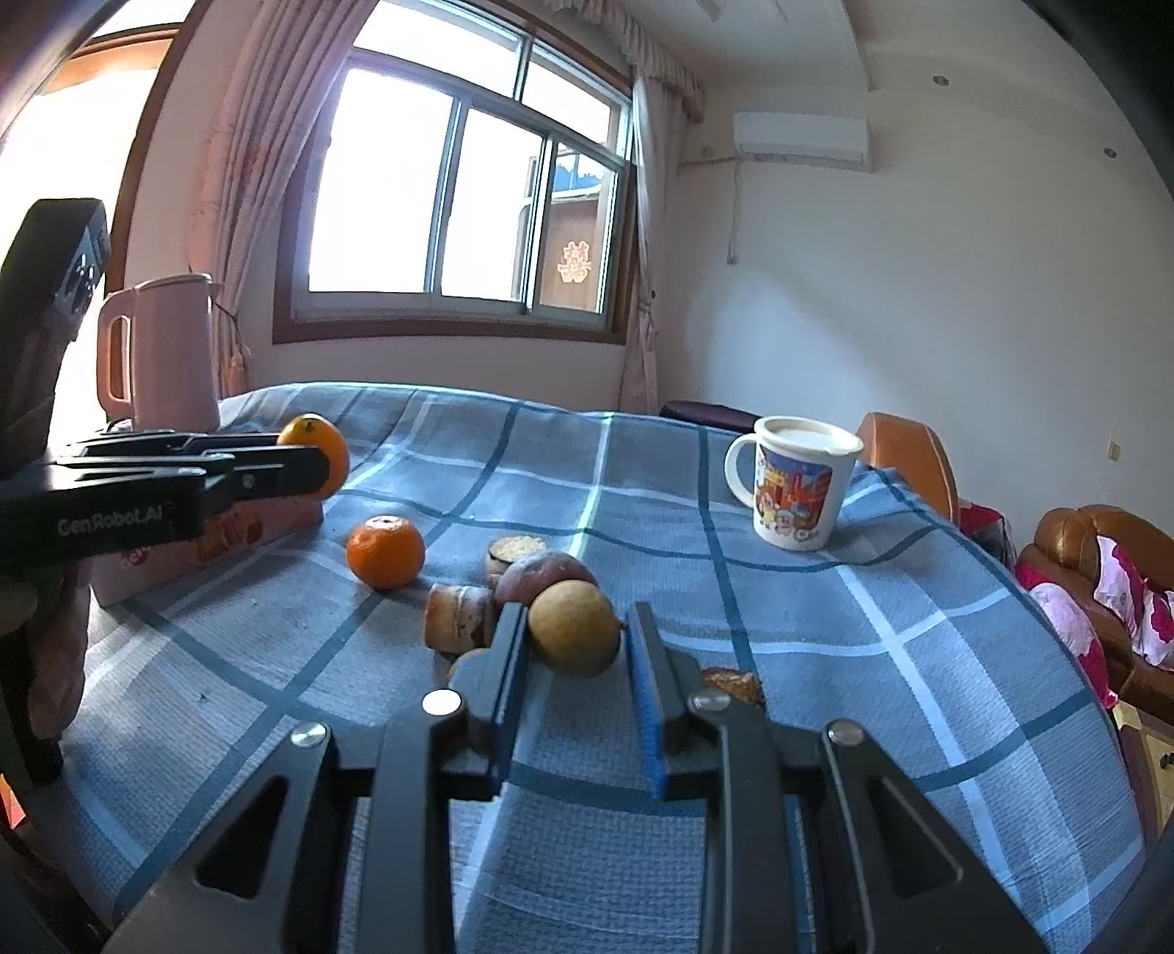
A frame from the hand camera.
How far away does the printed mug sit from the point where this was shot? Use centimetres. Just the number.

31.6

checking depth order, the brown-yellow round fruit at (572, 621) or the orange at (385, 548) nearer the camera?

brown-yellow round fruit

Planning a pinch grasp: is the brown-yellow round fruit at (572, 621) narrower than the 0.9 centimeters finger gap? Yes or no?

no

